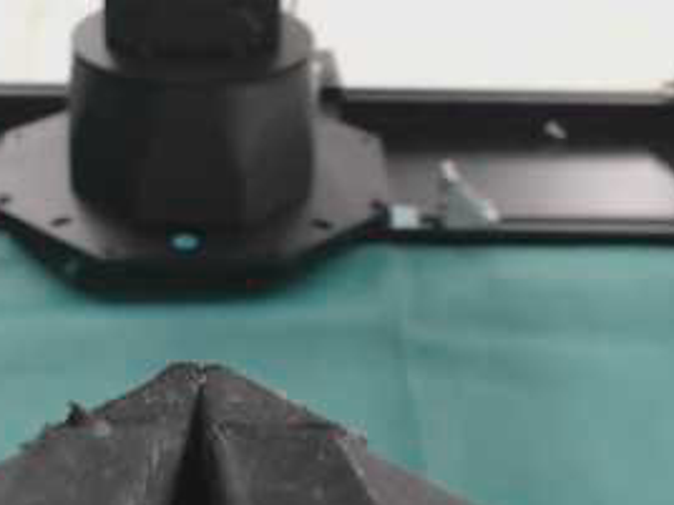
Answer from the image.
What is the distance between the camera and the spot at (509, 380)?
639 mm or so.
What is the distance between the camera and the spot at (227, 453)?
91 mm or so.
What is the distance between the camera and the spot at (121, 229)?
692 mm or so.
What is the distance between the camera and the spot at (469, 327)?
669 mm or so.
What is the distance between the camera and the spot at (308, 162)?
722 mm or so.
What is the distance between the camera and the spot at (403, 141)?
842 mm or so.
